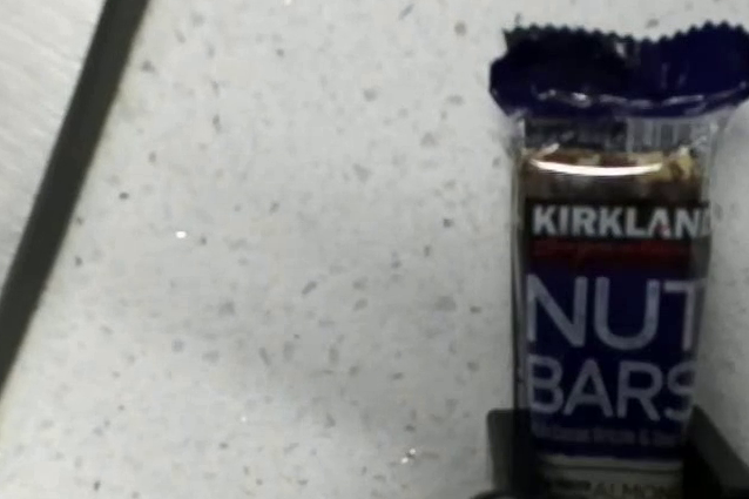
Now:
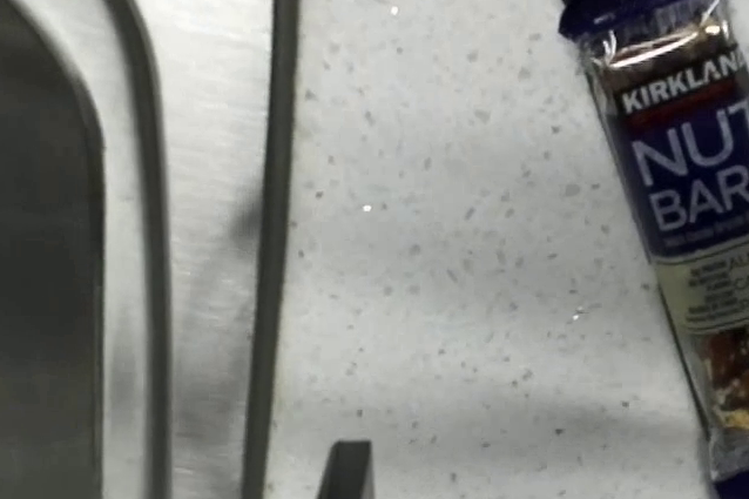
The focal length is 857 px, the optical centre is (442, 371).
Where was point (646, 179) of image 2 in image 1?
[529, 330]
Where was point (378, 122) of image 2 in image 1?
[226, 132]
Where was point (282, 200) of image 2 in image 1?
[72, 184]
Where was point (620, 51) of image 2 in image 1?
[557, 151]
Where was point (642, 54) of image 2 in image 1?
[582, 166]
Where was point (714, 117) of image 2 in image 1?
[643, 286]
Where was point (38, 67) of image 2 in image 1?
out of view
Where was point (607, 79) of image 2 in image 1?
[524, 178]
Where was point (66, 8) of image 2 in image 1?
out of view
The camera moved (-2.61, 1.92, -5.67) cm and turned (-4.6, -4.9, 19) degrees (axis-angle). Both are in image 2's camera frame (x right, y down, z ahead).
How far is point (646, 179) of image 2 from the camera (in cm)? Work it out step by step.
In image 1: (529, 330)
Lens distortion: small
Without the rotation = (529, 330) rotated by (4.6, 4.9, -19) degrees = (574, 222)
Parallax in x = 574 - 646 = -72 px
Pixels from centre = 574 - 442 = 132 px
Depth = (focal length * move right - pixels from centre * move ahead) / parallax = (857 * (-2.61) - 132 * (-5.67)) / (-72) = (-2236.77 - (-748.44)) / (-72) = -1488.33 / (-72) = 20.7 cm
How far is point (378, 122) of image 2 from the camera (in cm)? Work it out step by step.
In image 1: (226, 132)
Lens distortion: small
Without the rotation = (226, 132) rotated by (4.6, 4.9, -19) degrees = (221, 136)
Parallax in x = 221 - 378 = -157 px
Pixels from centre = 221 - 442 = -221 px
Depth = (focal length * move right - pixels from centre * move ahead) / parallax = (857 * (-2.61) - (-221) * (-5.67)) / (-157) = (-2236.77 - 1253.07) / (-157) = -3489.84 / (-157) = 22.2 cm
